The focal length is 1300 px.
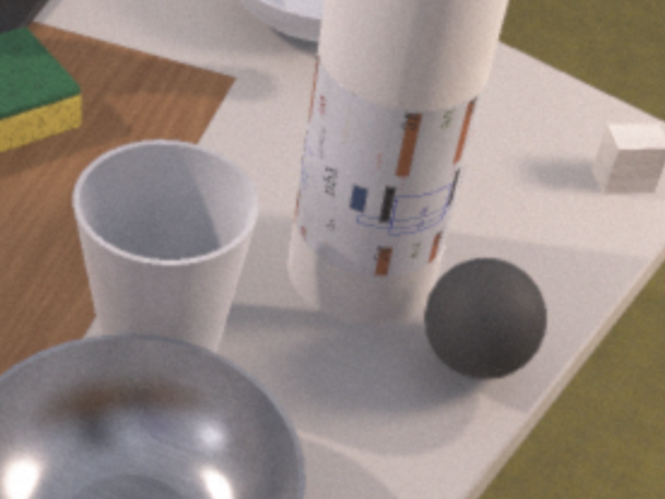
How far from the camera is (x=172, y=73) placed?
0.889 m

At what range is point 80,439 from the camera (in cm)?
64.6

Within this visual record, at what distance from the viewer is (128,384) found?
0.653 metres

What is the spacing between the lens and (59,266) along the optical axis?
0.746 metres

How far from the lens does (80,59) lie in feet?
2.911

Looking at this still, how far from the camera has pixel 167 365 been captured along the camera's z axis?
25.59 inches
